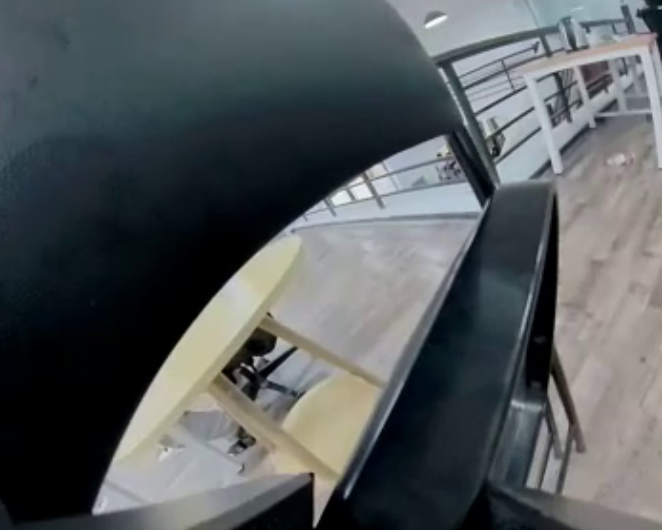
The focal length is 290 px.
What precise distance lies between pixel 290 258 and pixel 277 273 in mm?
42

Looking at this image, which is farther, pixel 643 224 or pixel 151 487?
pixel 151 487

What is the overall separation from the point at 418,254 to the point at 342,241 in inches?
57.24

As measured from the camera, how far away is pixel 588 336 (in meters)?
0.67

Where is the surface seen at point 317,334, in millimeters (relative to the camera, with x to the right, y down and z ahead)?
(-95, 446, 1849)

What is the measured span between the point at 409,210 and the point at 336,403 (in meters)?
1.97

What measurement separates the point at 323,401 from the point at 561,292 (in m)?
0.97

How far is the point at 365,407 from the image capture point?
27.88 inches

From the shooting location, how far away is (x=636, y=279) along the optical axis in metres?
0.69

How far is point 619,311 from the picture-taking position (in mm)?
650

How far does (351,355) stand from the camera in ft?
4.67

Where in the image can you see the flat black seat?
(447, 420)

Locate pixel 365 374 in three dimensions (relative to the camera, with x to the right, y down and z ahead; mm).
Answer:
(97, 328, 818)

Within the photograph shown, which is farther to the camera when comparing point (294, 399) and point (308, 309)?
point (308, 309)

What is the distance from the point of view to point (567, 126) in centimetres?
201.7

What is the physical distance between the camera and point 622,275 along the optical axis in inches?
28.98

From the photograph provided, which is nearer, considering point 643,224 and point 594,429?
point 594,429

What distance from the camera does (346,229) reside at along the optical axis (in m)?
3.51
